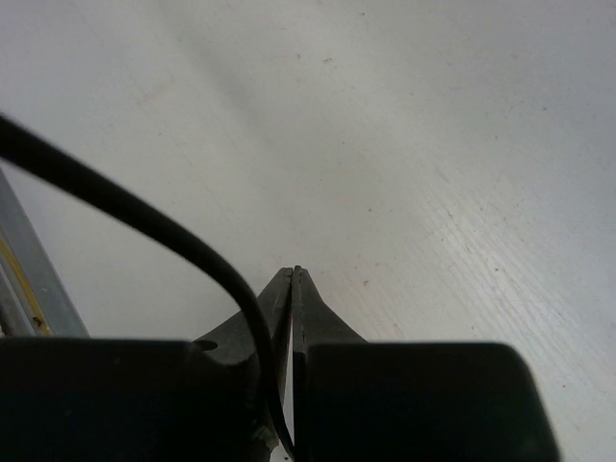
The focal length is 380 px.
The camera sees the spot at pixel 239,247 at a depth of twenty-one centimetres.
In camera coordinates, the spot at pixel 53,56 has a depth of twenty-four centimetres.
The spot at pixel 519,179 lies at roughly twenty-two centimetres from the camera.
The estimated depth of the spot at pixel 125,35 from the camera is twenty-five centimetres.
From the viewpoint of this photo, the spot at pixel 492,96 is twenty-four centimetres away.
